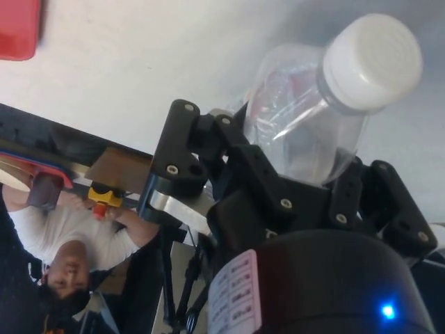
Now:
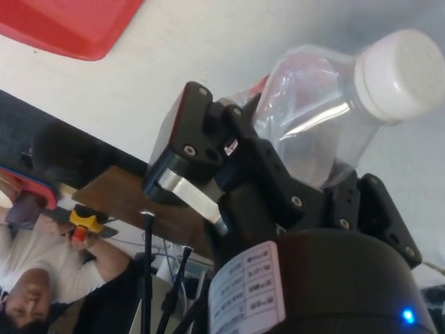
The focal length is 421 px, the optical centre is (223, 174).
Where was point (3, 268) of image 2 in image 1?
[40, 244]
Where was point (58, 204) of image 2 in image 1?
[76, 182]
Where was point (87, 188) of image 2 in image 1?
[95, 167]
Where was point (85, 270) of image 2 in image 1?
[118, 238]
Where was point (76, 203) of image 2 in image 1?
[91, 180]
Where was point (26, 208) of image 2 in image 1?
[44, 190]
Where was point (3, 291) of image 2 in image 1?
[44, 264]
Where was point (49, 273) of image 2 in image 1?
[84, 243]
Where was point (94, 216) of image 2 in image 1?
[111, 192]
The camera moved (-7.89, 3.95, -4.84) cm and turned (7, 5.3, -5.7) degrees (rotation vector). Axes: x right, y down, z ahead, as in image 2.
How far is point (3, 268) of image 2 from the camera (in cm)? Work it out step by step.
Match in image 1: (40, 244)
Lens distortion: small
Corrected for the turn = (40, 244) rotated by (-7, -5.3, 5.7) degrees = (-23, 281)
Shift in x = -23 - 3 = -26 px
Pixels from centre = -23 - 223 = -246 px
Depth = (focal length × move right - pixels from centre × move ahead) / shift = (421 × (-7.89) - (-246) × (-4.84)) / (-26) = (-3321.69 - 1190.64) / (-26) = -4512.33 / (-26) = 173.6 cm
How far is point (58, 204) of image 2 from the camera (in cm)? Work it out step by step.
Match in image 1: (76, 182)
Lens distortion: small
Corrected for the turn = (76, 182) rotated by (-7, -5.3, 5.7) degrees = (27, 218)
Shift in x = 27 - 58 = -31 px
Pixels from centre = 27 - 223 = -196 px
Depth = (focal length × move right - pixels from centre × move ahead) / shift = (421 × (-7.89) - (-196) × (-4.84)) / (-31) = (-3321.69 - 948.64) / (-31) = -4270.33 / (-31) = 137.8 cm
